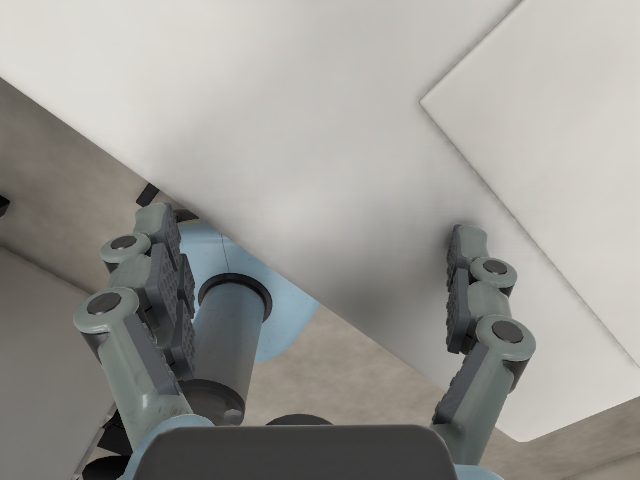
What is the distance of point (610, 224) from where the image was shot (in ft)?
0.464

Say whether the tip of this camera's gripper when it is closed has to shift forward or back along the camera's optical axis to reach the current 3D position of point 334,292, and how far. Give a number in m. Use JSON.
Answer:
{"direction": "forward", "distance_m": 0.020}

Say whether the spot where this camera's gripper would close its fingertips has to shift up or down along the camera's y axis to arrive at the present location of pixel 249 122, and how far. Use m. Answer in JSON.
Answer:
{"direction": "up", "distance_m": 0.046}

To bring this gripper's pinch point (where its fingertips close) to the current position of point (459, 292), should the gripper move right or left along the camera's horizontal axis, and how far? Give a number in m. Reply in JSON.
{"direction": "right", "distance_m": 0.047}

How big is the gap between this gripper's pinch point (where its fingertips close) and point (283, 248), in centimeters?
1.7

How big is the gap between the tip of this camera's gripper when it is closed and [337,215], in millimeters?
16

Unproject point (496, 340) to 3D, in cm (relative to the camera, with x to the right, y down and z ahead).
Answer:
(4.8, 2.7, 8.7)

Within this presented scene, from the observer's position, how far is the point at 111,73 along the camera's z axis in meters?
0.113

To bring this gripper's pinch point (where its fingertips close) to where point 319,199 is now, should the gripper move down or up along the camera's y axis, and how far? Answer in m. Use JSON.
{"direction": "up", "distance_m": 0.019}

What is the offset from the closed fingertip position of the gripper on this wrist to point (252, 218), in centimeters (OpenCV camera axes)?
(-2.8, -1.1, -0.3)

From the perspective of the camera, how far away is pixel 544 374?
201 mm

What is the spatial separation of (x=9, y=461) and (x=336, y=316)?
974 mm

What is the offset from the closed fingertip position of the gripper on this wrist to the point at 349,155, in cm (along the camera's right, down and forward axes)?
(1.3, -3.5, -1.8)

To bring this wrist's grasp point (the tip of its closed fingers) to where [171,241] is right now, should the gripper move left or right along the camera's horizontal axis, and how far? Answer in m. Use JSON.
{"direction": "left", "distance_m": 0.053}

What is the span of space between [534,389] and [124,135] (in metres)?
0.268

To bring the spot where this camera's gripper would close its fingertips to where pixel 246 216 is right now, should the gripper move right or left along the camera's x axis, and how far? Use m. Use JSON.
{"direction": "left", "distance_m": 0.031}

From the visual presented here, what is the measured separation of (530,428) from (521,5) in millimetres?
264

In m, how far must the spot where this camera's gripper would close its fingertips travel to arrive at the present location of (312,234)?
0.005

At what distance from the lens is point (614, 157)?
0.126m

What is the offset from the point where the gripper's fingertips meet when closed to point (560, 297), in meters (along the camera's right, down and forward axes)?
(0.126, 0.028, 0.022)
